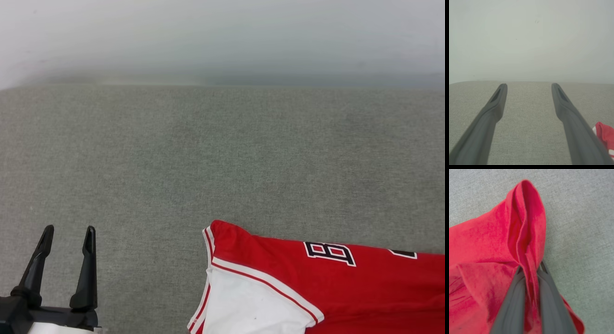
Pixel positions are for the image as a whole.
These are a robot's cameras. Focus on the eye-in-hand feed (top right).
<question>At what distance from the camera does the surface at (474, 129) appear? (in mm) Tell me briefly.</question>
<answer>Somewhere near 64mm.</answer>
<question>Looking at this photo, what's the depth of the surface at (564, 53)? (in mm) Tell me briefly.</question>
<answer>641mm.</answer>
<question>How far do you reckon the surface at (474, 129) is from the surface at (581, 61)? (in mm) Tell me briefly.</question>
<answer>Roughly 701mm in a straight line.</answer>
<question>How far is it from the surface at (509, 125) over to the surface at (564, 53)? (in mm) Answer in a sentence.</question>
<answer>It's about 515mm.</answer>
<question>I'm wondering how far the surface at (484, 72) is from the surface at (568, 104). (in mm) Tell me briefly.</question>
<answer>Around 702mm, point to point.</answer>
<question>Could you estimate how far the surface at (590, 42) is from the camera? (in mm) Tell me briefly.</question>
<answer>Somewhere near 615mm.</answer>
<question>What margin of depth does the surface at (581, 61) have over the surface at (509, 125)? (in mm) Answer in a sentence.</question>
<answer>My estimate is 385mm.</answer>
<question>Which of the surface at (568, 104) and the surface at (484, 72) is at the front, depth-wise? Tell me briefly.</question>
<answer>The surface at (568, 104), I think.</answer>
